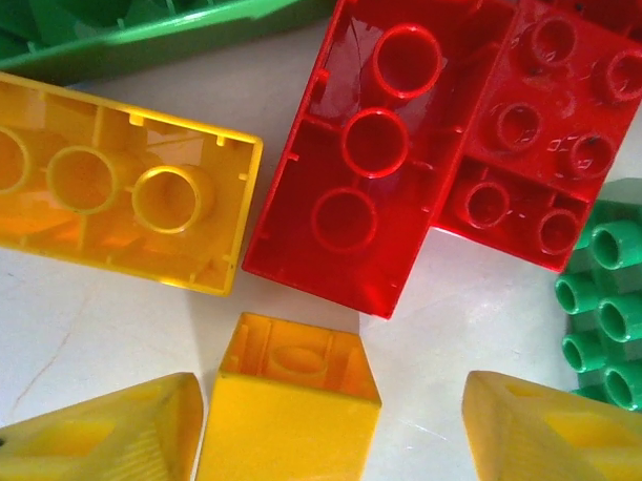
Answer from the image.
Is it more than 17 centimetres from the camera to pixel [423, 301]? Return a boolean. false
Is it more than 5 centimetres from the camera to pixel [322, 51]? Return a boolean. true
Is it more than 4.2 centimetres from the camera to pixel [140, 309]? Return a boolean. true
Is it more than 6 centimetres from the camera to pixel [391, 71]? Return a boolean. true
